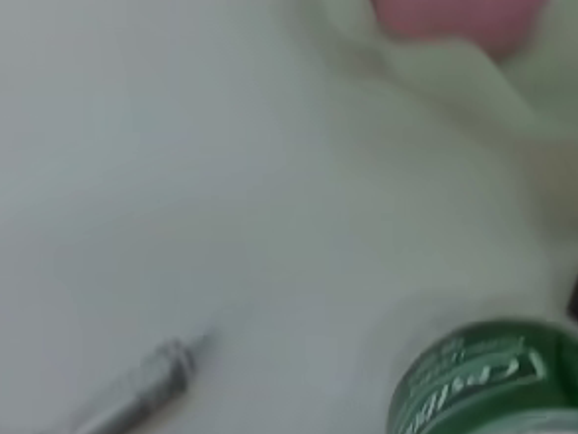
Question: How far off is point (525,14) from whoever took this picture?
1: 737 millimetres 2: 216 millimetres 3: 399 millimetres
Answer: 3

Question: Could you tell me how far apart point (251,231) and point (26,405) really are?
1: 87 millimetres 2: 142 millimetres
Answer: 1

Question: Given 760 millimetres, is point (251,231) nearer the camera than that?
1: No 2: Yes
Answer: 2

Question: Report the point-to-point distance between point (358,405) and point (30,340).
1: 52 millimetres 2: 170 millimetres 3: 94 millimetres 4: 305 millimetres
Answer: 3

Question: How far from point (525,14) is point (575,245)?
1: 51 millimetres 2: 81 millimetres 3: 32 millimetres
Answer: 2

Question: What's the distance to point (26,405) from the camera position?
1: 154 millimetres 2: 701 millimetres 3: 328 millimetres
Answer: 3

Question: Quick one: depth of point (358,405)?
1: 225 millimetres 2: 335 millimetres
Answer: 2

